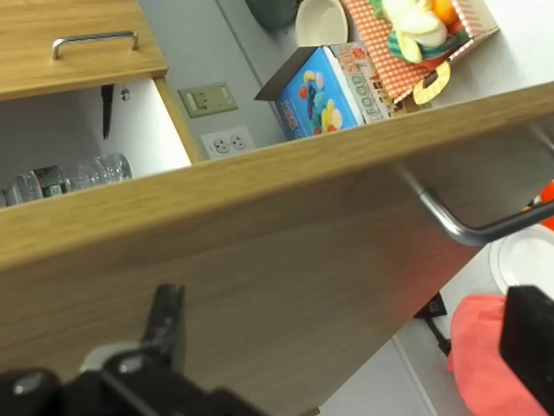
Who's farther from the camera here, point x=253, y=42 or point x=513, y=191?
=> point x=253, y=42
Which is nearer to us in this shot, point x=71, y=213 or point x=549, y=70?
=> point x=71, y=213
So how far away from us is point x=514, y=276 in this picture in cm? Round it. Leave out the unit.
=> 103
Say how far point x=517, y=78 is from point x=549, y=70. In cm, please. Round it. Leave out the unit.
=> 5
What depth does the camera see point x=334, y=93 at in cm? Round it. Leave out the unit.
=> 101
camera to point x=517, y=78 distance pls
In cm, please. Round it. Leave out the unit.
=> 95
